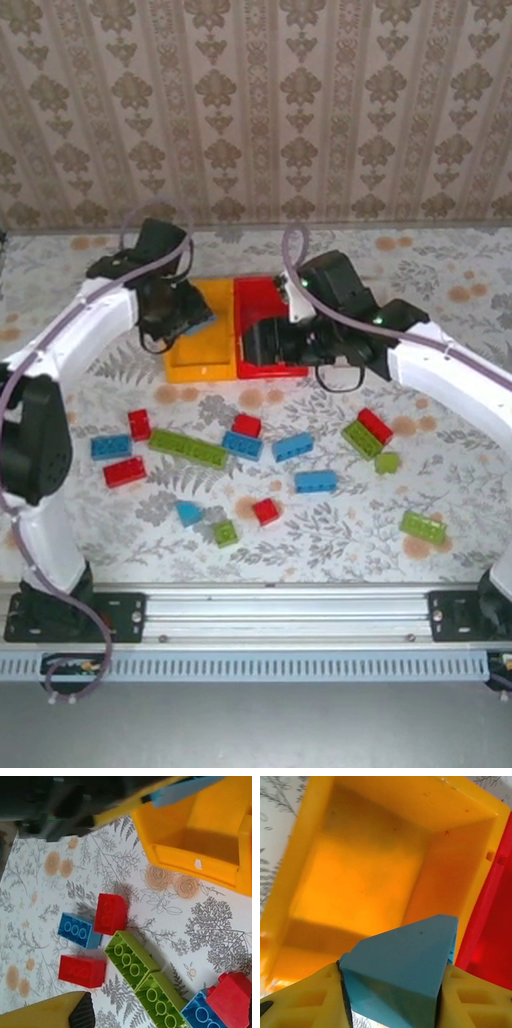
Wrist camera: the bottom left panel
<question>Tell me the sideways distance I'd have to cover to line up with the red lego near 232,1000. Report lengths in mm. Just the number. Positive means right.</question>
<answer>53</answer>
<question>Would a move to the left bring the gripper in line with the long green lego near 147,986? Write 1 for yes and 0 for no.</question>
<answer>1</answer>
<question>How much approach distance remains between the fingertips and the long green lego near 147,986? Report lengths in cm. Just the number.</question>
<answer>16.3</answer>
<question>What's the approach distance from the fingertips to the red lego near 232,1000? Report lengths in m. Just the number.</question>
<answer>0.107</answer>
